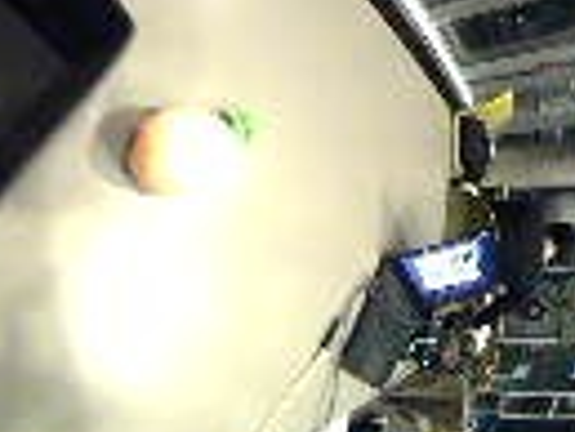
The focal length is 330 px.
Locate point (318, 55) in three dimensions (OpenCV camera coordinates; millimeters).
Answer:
(64, -262, 533)

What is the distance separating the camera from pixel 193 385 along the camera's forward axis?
425 millimetres

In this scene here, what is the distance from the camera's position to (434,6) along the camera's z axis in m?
2.308

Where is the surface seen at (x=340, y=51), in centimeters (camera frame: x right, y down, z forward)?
(11.4, -29.5, 58.8)

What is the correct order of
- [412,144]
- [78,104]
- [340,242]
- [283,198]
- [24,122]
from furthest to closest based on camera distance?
[412,144]
[340,242]
[283,198]
[24,122]
[78,104]

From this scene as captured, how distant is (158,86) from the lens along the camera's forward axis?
313mm

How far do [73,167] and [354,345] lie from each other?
63.8 centimetres

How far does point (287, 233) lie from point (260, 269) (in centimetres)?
6.9

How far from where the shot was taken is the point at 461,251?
0.741 metres

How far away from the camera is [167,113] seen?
269 mm

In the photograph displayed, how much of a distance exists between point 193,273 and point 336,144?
0.337 metres

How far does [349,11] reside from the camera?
24.02 inches

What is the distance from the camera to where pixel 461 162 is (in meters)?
2.193

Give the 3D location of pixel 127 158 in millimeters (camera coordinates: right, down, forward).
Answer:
(-155, -50, 302)

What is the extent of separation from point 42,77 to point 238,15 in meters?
0.275

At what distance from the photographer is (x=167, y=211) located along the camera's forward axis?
0.351m

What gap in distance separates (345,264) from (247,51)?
43.2 centimetres

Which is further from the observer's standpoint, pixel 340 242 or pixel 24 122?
pixel 340 242

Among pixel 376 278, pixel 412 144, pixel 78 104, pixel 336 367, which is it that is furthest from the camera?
pixel 412 144

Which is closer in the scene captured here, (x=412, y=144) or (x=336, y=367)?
(x=336, y=367)

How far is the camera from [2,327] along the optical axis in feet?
0.779

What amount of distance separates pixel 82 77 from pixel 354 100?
0.553m

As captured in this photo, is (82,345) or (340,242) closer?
(82,345)
